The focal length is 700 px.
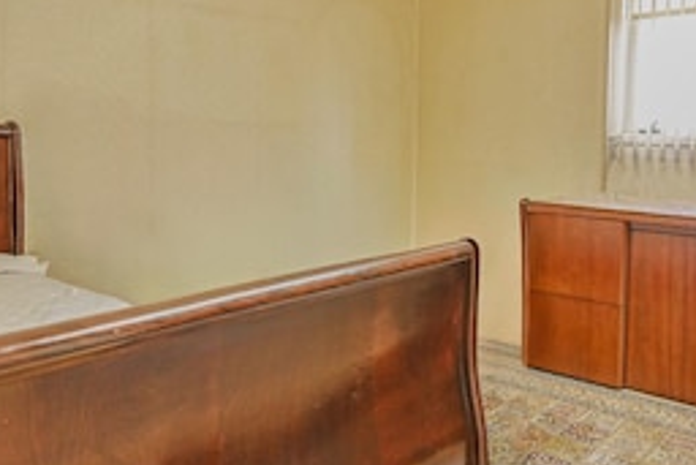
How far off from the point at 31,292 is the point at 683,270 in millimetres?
2374

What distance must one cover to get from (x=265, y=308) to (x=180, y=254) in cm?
245

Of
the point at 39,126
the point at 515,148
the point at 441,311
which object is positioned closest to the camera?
the point at 441,311

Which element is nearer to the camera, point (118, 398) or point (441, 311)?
point (118, 398)

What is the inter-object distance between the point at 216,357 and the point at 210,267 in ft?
8.41

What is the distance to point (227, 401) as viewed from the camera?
111cm

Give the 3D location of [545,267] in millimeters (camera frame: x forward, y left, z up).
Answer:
(3316, -978, -164)

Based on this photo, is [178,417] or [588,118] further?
[588,118]

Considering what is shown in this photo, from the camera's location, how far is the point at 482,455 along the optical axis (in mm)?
1536

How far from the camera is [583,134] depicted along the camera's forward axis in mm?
3489

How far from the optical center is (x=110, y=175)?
3.22 m

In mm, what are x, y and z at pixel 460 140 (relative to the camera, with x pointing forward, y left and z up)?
(4088, -698, 561)

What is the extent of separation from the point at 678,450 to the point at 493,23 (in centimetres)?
243

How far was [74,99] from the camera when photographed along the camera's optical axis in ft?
10.1

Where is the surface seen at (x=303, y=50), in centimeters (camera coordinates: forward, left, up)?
(375, 20, 98)

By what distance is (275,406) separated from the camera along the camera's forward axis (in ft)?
3.87

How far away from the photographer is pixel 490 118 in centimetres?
391

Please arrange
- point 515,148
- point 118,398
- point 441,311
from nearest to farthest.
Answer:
point 118,398 → point 441,311 → point 515,148

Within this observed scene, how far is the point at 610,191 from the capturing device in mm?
3431

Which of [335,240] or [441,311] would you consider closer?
[441,311]

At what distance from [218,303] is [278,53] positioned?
9.24 ft

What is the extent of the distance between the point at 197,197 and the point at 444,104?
1.54m

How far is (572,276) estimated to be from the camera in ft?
10.5
